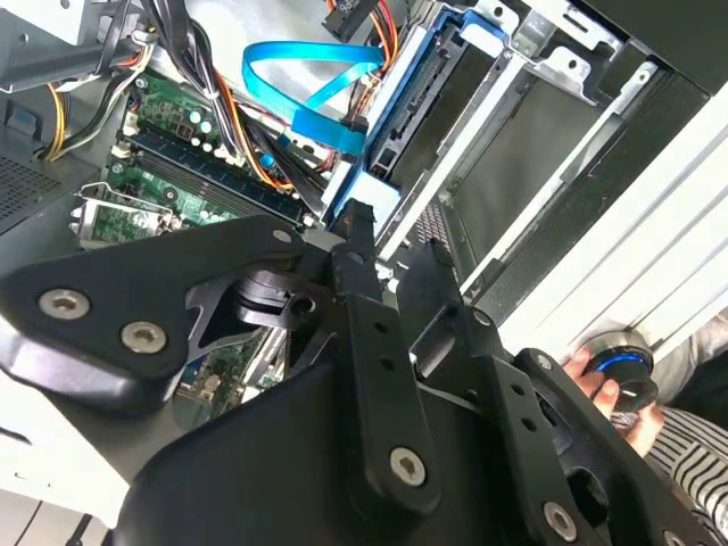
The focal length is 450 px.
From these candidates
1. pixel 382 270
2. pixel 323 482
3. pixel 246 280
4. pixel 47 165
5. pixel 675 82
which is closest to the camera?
pixel 323 482

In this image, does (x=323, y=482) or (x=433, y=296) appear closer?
(x=323, y=482)

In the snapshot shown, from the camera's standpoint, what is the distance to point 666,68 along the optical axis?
163 millimetres

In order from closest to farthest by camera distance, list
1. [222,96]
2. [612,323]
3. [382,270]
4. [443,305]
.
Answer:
[443,305] → [382,270] → [222,96] → [612,323]

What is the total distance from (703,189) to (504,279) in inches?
10.69

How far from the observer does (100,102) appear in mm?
324

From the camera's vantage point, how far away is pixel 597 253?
1.304 feet

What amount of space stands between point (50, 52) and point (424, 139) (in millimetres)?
186

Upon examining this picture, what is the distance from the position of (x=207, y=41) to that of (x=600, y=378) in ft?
1.391

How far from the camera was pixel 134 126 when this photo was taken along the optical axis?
1.041 feet

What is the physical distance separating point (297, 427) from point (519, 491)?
36 mm

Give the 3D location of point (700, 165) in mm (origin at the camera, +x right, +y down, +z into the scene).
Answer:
(268, -84, 353)

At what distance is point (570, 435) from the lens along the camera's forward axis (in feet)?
0.332

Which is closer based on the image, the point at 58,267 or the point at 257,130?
the point at 58,267

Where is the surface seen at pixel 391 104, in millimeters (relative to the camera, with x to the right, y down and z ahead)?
(13, -73, 198)

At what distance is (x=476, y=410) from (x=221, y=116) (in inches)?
9.66

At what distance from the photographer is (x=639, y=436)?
1.425ft

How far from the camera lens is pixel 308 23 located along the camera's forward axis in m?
0.311

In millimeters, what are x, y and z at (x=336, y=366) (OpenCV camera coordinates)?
(-5, 18, 84)

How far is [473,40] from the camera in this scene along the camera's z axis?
168 mm

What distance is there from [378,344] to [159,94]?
1.026ft

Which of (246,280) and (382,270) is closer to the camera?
(246,280)

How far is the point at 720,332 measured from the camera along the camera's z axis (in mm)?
699
